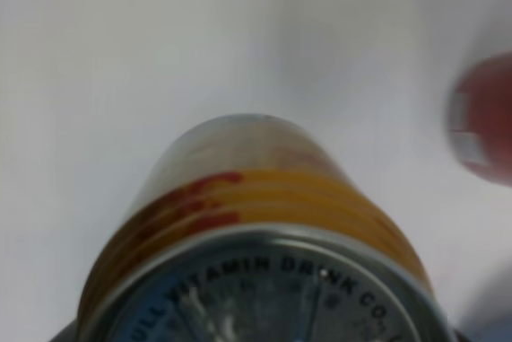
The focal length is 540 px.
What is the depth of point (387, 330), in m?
0.088
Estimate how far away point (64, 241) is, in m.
0.279
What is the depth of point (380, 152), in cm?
27.9
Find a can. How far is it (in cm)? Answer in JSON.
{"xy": [490, 118], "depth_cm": 23.8}
